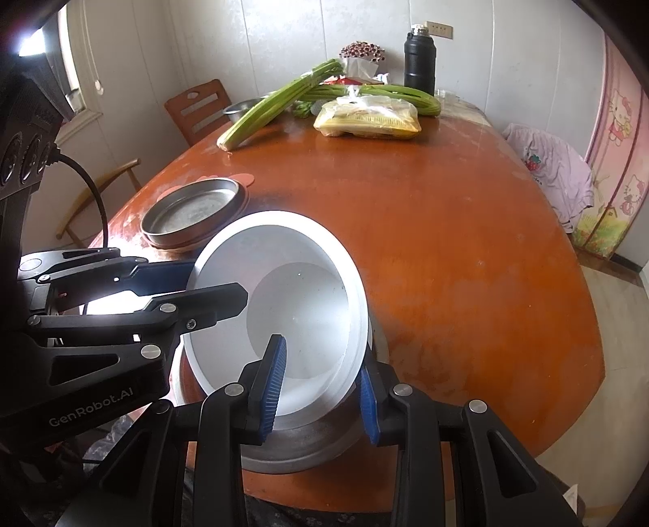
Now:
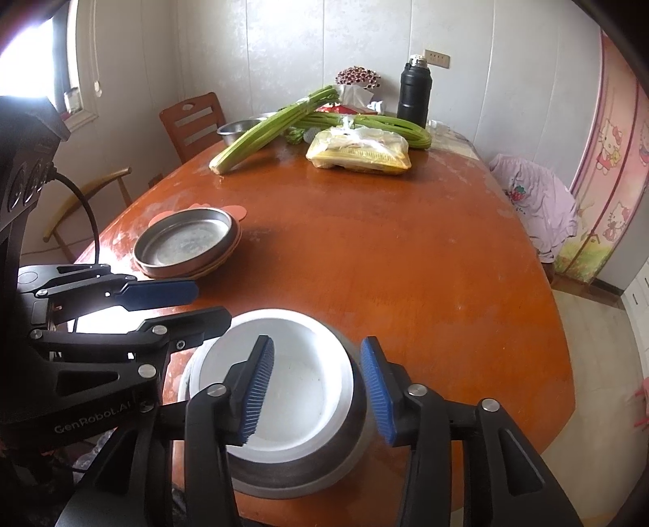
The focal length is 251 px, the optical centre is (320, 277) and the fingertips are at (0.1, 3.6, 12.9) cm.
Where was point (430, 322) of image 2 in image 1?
[448, 281]
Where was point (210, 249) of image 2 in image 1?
[216, 213]
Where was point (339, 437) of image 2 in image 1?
[347, 402]
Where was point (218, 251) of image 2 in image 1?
[225, 216]
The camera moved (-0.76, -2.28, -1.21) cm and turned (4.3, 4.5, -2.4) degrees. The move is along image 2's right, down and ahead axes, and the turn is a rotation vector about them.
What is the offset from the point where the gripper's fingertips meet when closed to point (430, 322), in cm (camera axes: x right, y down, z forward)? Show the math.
Match in image 1: (448, 281)
Lens distortion: too large to triangulate
Depth by eye: about 24.8 cm
Right of the camera: about 11.8 cm
Down from the camera: about 4.8 cm
From the fingertips = (right, down, depth) - fingertips = (11.8, 4.8, 24.8) - (0.1, 3.6, 12.9) = (11.7, 1.2, 11.9) cm
Between the fingers? no
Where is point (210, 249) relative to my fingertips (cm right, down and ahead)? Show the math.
Match in image 1: (216, 213)
Lens distortion: too large to triangulate
Depth by eye: about 25.3 cm
Right of the camera: about -12.0 cm
Down from the camera: about -3.0 cm
From the fingertips = (right, down, depth) - fingertips = (-12.0, -3.0, 25.3) - (0.1, 3.6, 12.9) = (-12.1, -6.6, 12.4) cm
Between the fingers? no
